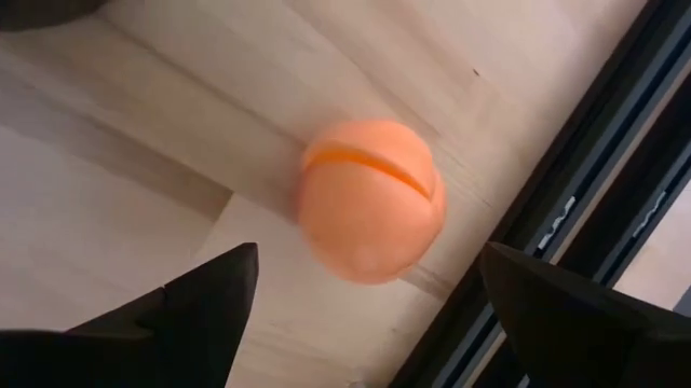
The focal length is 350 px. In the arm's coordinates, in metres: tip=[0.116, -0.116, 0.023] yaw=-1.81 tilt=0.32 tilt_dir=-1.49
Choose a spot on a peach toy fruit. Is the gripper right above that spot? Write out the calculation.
Peach toy fruit: pixel (370, 199)
Where the gripper would land: (375, 255)
Error right in the picture ≈ -0.006 m
Error up in the picture ≈ 0.020 m
Picture right, in the arm's axes = (cos(yaw), sin(yaw)) = (cos(-1.81), sin(-1.81)) = (-0.237, -0.972)
Picture up, in the arm's axes = (-sin(yaw), cos(yaw)) = (0.972, -0.237)
Move = error right × picture right + error up × picture up = -0.006 × (-0.237, -0.972) + 0.020 × (0.972, -0.237) = (0.021, 0.001) m
Target = tip + move = (0.116, -0.116) + (0.021, 0.001) = (0.137, -0.115) m
Length of the move = √(0.021² + 0.001²) = 0.021 m
Lined up (within 0.02 m)? 0.021 ≥ 0.02, so no
